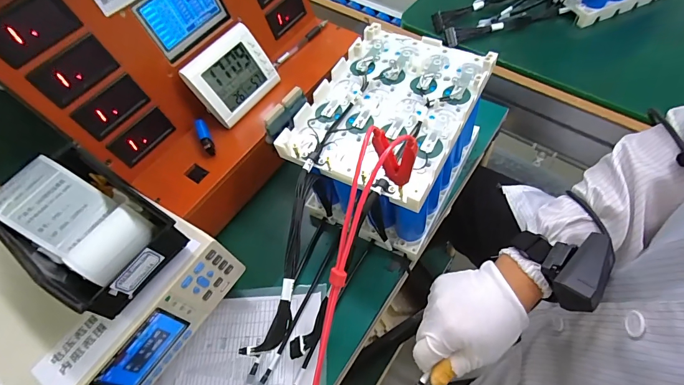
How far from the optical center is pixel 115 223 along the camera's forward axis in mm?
372

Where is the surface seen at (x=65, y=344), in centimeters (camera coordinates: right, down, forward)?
(-26.0, 14.5, 36.3)

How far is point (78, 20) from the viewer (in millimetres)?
412

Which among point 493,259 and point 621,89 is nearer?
point 493,259

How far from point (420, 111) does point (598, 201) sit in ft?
0.678

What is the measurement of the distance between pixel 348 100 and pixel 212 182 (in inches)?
8.30

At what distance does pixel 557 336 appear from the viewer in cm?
36.2

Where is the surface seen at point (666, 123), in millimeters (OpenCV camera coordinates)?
(319, -67, 332)

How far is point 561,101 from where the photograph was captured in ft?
1.847

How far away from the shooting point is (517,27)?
66.8cm

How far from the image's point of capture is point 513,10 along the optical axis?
0.622m

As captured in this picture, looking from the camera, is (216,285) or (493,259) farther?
(216,285)

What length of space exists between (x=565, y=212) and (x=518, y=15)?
45.2 cm

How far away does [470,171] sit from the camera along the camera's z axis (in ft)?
1.821

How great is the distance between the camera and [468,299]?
320mm

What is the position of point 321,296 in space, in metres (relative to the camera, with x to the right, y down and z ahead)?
(-0.025, 0.137, 0.472)

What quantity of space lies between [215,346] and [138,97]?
323 millimetres

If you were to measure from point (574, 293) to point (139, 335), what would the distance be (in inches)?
15.73

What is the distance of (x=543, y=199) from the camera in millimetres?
569

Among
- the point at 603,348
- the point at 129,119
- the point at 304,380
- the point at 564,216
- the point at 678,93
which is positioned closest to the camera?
the point at 603,348

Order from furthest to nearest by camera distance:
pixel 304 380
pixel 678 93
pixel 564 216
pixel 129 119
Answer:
1. pixel 678 93
2. pixel 129 119
3. pixel 304 380
4. pixel 564 216

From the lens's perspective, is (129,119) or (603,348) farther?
(129,119)

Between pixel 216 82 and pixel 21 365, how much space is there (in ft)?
1.202
